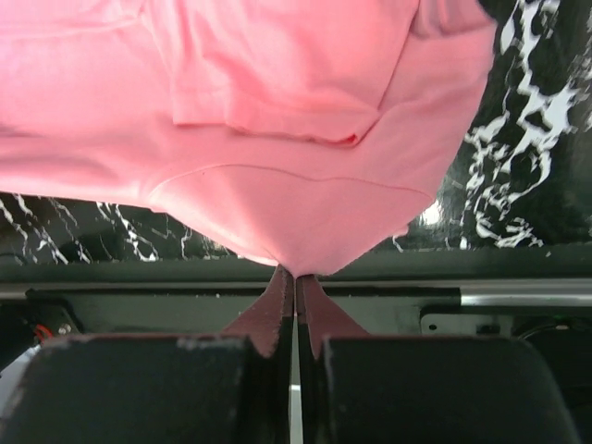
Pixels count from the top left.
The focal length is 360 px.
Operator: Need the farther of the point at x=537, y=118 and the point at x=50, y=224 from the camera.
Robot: point at x=50, y=224
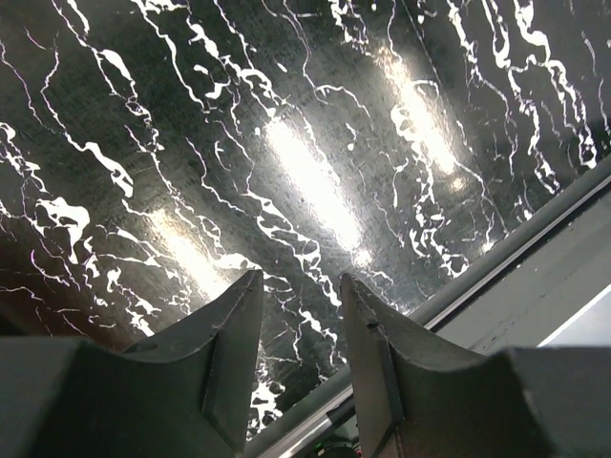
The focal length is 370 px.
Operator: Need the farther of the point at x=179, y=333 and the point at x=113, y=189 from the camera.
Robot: point at x=113, y=189
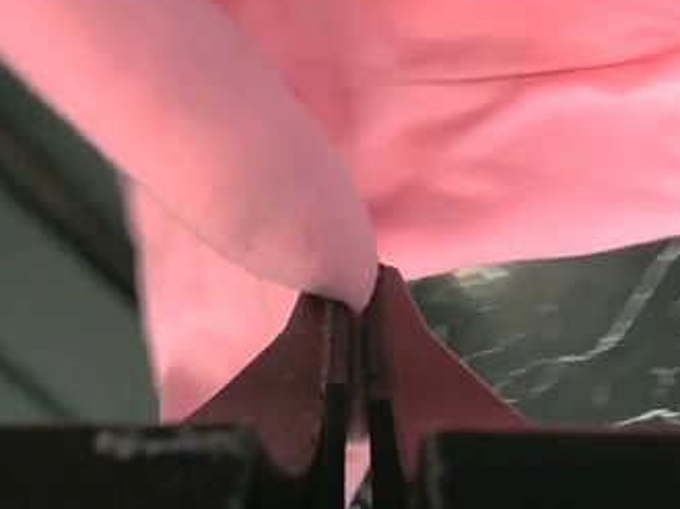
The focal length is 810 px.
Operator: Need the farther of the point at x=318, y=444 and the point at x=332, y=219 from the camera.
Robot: point at x=332, y=219
